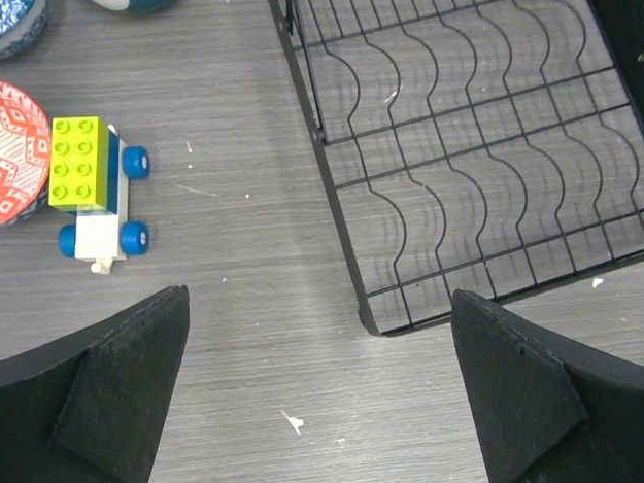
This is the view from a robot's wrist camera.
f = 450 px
How much greater is the camera distance to pixel x=381, y=434 than to pixel x=638, y=418, in centimeters?
About 28.9 cm
Find the depth of pixel x=387, y=260. In centimeters, please.
About 37.3 cm
So how far away from us is pixel x=592, y=217 in this picture, in centimeters?
About 38.0 cm
